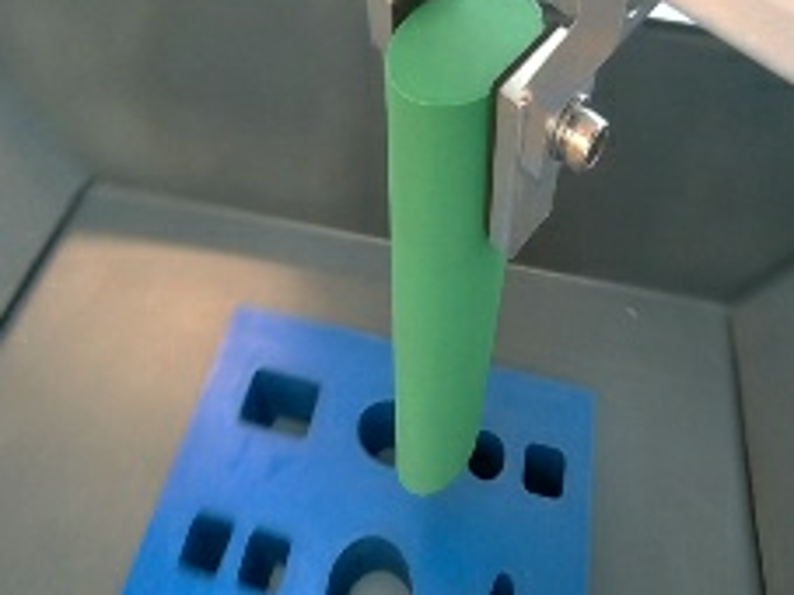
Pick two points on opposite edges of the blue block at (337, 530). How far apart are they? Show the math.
Actual span ~ 23.1 cm
Edges: (150, 522), (591, 541)
Span in the image = sqrt((591 - 150)**2 + (541 - 522)**2) = 441 px
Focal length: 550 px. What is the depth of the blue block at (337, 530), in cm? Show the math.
Depth = focal length * actual span / span in the image = 550 * 23.1 / 441 = 28.8 cm
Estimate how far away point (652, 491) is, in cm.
34.7
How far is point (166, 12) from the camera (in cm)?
37.5
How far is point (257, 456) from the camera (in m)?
0.30
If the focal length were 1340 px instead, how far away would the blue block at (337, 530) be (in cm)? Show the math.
Depth = focal length * actual span / span in the image = 1340 * 23.1 / 441 = 70.2 cm
